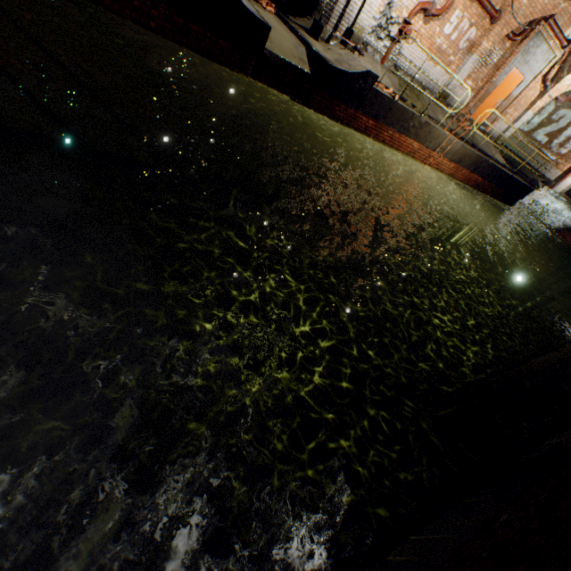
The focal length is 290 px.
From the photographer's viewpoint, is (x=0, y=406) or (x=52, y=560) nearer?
(x=52, y=560)

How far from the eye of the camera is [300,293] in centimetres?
936

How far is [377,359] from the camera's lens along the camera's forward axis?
9273 mm

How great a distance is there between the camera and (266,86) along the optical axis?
746 centimetres

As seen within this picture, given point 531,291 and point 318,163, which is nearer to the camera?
point 318,163

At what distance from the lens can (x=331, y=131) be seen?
905cm

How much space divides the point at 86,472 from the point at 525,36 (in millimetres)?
18229

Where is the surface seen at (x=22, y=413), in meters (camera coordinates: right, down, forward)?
(-4.17, 2.03, 4.54)

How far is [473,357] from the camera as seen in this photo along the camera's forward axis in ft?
39.6

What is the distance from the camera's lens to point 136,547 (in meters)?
3.93

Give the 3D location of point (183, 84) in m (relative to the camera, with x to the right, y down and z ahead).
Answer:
(-2.47, -4.87, 6.91)

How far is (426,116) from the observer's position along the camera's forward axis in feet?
34.3

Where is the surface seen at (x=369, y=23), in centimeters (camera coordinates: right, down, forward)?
(264, -821, 895)

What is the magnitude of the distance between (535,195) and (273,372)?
21.8m

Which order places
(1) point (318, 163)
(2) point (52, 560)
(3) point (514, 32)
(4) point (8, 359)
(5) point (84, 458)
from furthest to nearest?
(3) point (514, 32)
(1) point (318, 163)
(4) point (8, 359)
(5) point (84, 458)
(2) point (52, 560)

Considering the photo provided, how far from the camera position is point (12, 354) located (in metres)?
4.95

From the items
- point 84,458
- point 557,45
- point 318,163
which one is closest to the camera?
point 84,458

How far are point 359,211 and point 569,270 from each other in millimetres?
14021

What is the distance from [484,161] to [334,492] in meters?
13.7

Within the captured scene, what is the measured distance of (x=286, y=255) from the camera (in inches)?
391

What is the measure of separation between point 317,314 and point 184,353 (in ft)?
14.1

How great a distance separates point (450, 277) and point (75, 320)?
16.7 m

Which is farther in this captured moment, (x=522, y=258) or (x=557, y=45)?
(x=522, y=258)
